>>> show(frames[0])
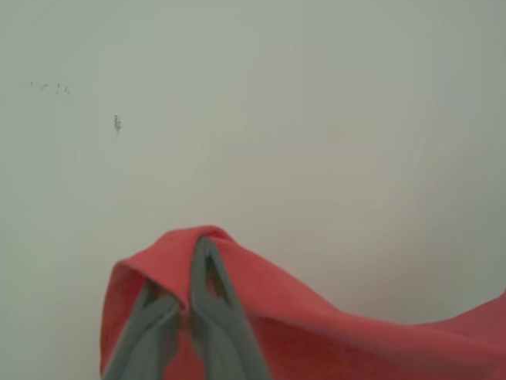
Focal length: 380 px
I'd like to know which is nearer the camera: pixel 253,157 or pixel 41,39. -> pixel 41,39
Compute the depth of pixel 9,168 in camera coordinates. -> 188mm
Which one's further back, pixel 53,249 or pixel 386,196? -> pixel 386,196
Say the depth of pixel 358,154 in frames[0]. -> 318mm
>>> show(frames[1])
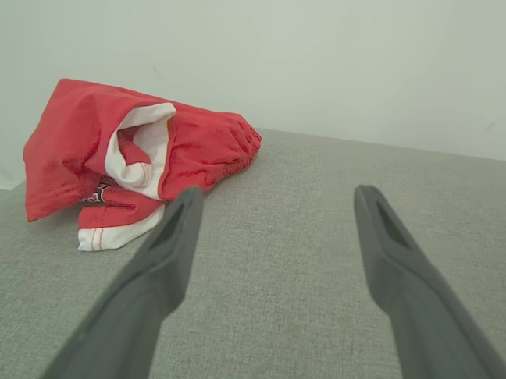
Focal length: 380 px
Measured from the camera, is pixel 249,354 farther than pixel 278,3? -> no
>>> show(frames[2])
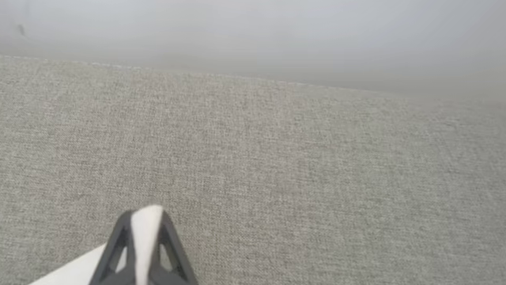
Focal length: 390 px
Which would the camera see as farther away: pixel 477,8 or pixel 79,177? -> pixel 477,8
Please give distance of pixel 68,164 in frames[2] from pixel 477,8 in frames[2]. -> 329mm
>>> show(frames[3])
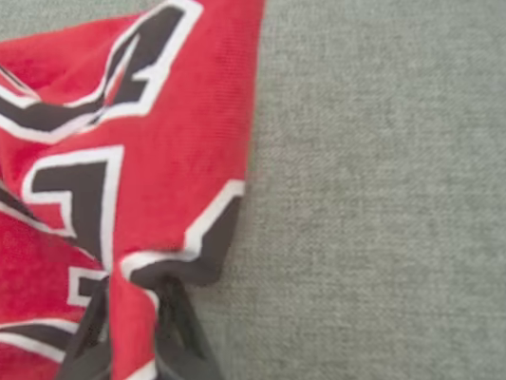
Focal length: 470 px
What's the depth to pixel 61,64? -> 123mm
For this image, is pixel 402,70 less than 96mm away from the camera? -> no
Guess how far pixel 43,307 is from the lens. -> 91mm
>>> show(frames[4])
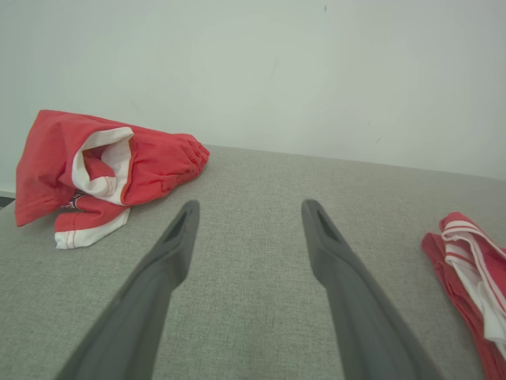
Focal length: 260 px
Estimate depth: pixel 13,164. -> 699mm
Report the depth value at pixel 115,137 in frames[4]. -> 252mm
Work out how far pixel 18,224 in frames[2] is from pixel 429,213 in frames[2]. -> 151mm
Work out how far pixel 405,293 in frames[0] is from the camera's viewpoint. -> 392mm
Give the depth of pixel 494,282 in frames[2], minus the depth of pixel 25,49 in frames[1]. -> -561mm
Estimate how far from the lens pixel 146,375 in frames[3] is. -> 71mm
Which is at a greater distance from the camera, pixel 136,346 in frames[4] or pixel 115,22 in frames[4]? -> pixel 115,22 in frames[4]
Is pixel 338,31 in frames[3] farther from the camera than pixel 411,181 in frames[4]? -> no
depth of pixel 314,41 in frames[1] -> 608mm
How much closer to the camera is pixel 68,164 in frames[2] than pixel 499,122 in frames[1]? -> 465mm
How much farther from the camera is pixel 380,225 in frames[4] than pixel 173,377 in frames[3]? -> 215mm
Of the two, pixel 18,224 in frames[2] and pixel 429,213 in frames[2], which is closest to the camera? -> pixel 18,224 in frames[2]
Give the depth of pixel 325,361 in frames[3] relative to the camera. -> 90mm
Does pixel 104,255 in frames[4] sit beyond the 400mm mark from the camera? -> no
